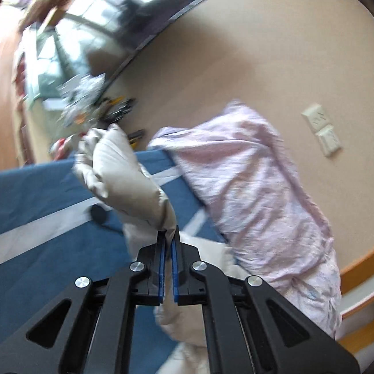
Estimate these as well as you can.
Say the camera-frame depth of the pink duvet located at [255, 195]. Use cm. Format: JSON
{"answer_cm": 44}

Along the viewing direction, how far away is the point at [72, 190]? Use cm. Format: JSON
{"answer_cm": 20}

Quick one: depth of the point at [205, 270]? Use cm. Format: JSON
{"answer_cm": 7}

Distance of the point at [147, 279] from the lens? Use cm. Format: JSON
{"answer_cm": 7}

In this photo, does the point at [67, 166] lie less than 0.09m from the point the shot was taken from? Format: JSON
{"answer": false}

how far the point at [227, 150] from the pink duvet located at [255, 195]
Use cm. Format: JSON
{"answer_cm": 14}

